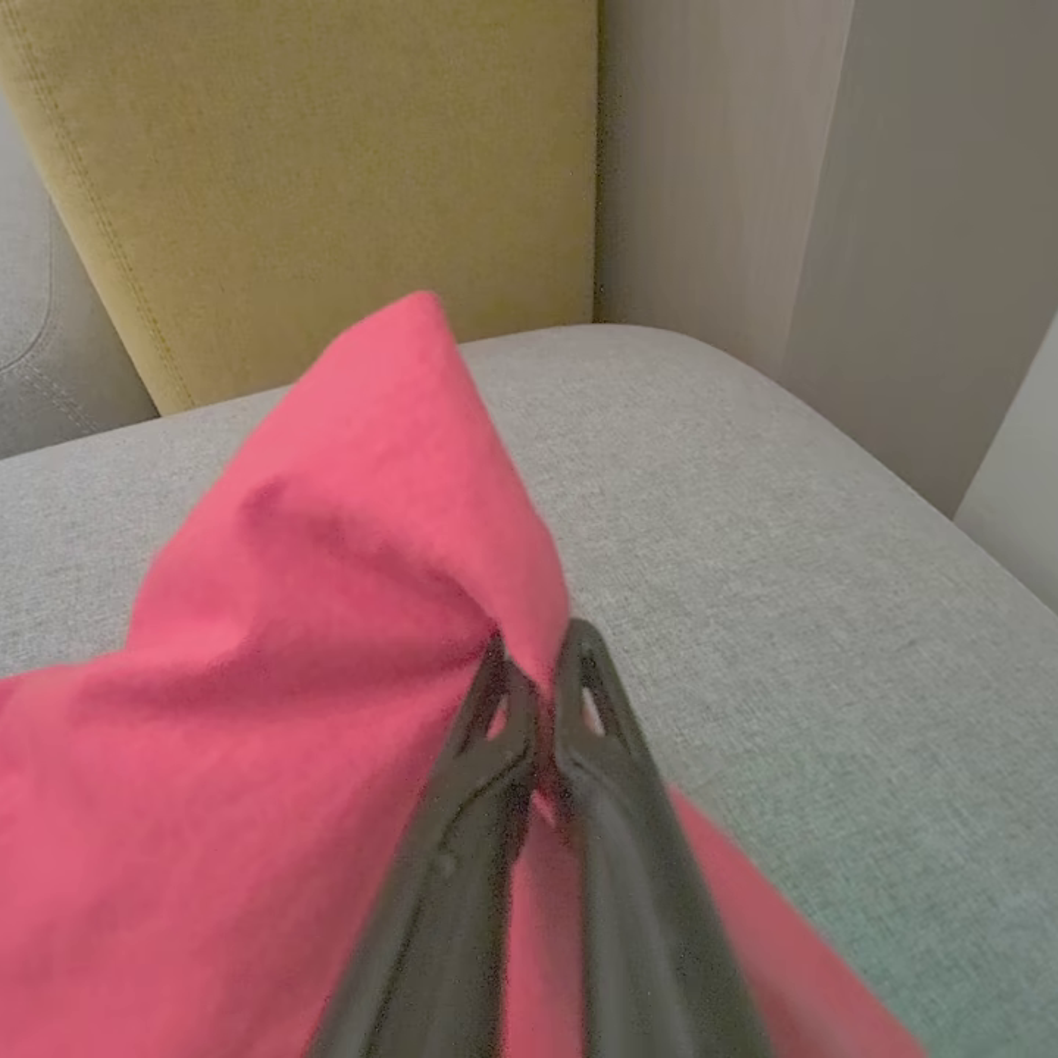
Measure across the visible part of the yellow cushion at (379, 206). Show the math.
Physical size ≈ 29.5 cm
Edges: (58, 206), (592, 206)
Apparent size = 592 - 58 = 534 px
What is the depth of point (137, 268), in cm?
38.5
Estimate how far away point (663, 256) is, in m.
0.45
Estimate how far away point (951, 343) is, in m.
0.44
